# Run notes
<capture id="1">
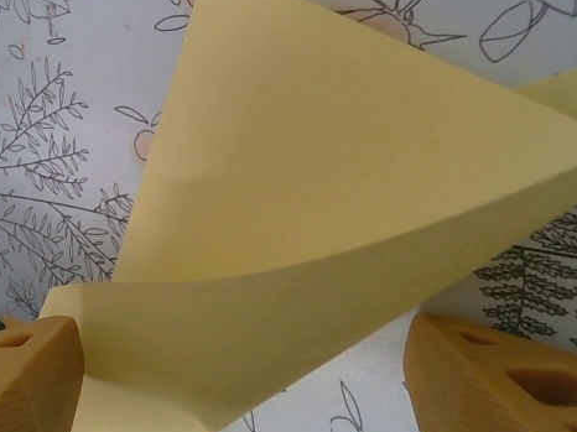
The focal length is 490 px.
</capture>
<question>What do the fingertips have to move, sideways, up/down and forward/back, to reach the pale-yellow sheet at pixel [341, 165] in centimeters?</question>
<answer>1.8 cm to the right, 3.1 cm up, 1.4 cm forward</answer>
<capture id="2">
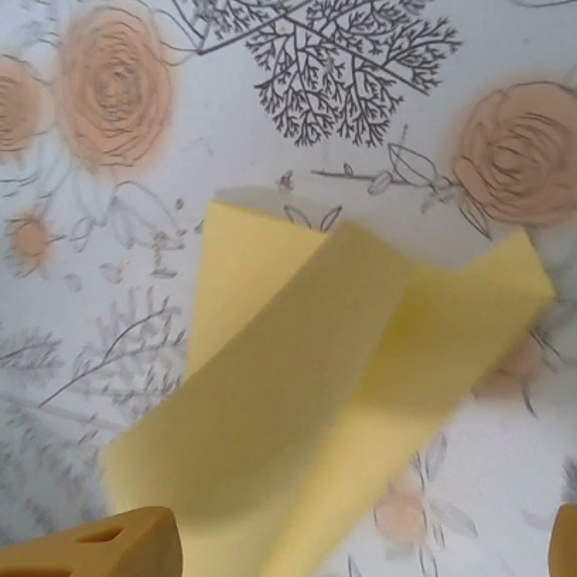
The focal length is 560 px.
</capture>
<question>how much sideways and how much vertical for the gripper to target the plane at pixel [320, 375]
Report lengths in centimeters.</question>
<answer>0.9 cm to the left, 1.4 cm up</answer>
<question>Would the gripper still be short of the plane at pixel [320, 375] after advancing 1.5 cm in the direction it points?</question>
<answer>Yep</answer>
